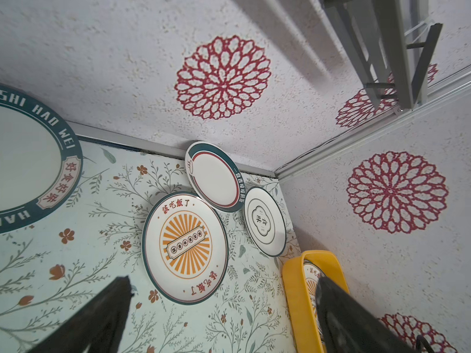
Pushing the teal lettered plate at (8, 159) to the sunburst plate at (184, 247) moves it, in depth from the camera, farther
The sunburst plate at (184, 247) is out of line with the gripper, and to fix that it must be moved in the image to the right.
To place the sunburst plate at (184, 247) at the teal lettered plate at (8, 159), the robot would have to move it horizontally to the left in the image.
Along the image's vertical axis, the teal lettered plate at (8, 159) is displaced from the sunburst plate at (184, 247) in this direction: up.
